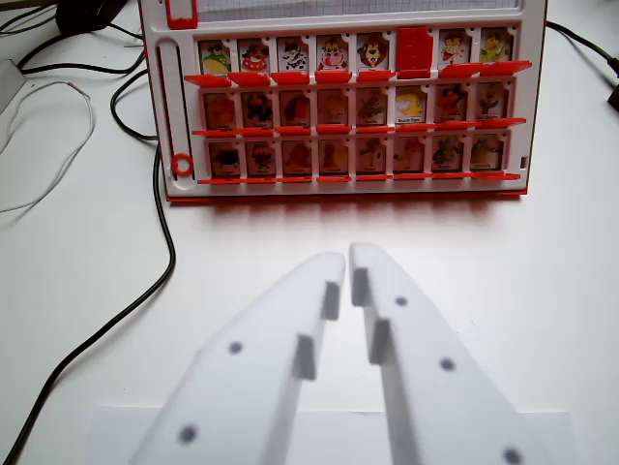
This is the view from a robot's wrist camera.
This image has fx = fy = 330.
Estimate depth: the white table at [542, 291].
24 cm
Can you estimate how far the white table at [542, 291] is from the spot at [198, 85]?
30 cm
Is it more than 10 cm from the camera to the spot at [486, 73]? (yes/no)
yes
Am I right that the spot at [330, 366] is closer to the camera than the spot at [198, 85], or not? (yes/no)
yes
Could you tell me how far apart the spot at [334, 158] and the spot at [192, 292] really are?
15 cm
